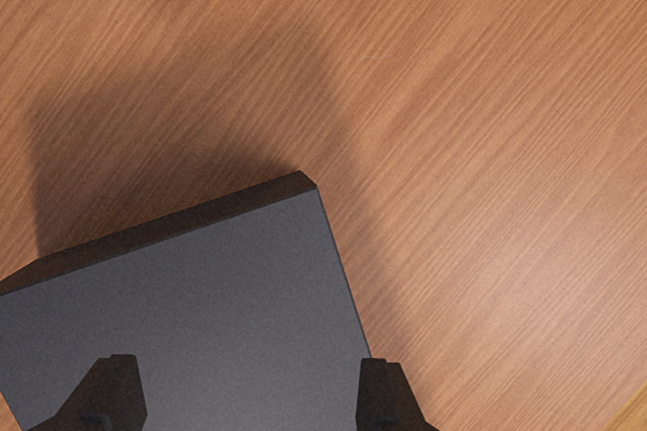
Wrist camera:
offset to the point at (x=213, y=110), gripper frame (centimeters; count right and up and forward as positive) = (-2.1, +3.6, +9.1)
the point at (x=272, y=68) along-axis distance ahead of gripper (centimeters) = 9.7
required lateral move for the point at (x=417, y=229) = right
